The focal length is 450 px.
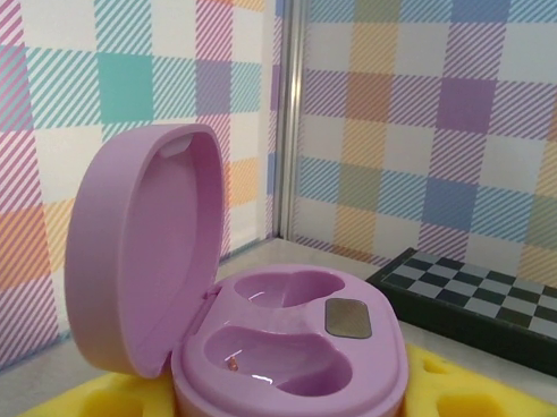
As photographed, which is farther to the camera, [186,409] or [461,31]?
[461,31]

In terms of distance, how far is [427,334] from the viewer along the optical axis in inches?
23.54

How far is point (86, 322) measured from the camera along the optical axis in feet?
0.200

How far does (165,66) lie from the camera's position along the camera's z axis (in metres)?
0.638

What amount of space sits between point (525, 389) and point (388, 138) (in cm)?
48.1

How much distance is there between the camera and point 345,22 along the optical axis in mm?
826

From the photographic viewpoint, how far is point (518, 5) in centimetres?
67.3

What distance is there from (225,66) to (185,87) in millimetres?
101

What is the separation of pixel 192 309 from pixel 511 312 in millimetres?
600

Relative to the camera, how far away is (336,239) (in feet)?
3.083

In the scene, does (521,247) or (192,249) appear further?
(521,247)

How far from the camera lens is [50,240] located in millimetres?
541

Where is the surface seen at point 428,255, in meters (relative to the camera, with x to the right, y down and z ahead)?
(0.256, 0.081, 0.756)

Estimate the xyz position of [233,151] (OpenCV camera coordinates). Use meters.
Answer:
(-0.082, -0.104, 0.813)

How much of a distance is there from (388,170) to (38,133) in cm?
59.0

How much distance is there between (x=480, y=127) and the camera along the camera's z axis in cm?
74.1
